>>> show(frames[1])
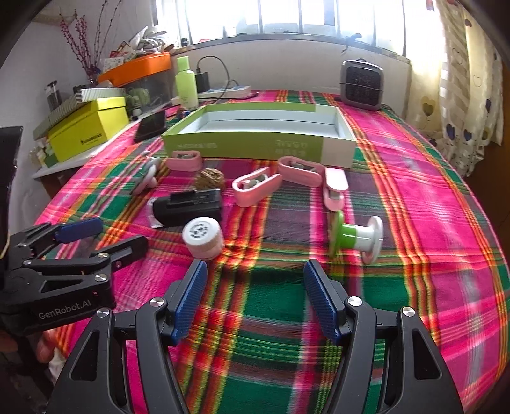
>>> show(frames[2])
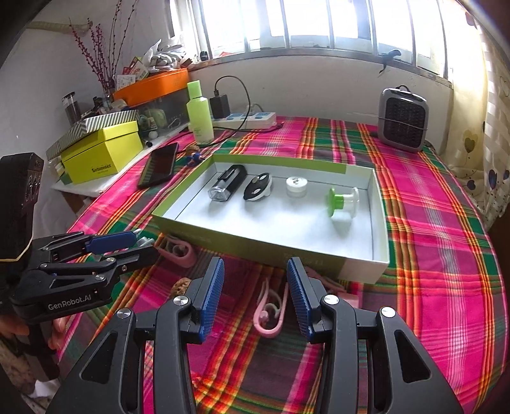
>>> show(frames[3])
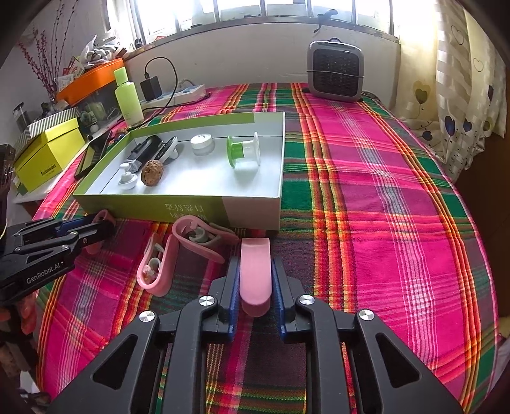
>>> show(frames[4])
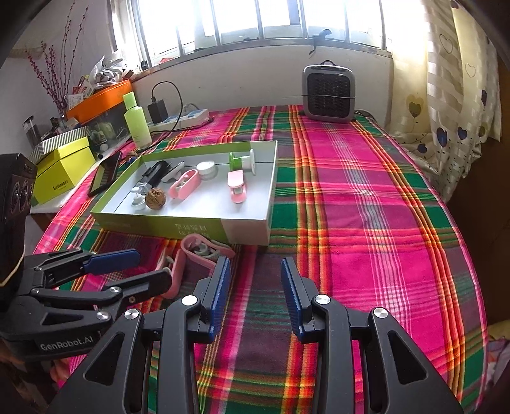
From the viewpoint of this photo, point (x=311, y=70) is 0.316 m away.
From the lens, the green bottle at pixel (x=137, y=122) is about 0.378 m away.
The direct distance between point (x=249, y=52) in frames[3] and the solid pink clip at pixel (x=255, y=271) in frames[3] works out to 0.620 m.
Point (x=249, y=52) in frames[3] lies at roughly 0.447 m from the camera.
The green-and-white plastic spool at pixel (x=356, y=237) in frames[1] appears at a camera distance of 0.112 m.
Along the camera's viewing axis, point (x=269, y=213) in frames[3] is 0.132 m out.
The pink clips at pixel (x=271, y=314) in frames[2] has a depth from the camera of 0.138 m.
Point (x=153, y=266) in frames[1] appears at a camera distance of 0.134 m.
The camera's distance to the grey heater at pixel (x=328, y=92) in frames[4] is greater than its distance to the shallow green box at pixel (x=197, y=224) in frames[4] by 0.161 m.
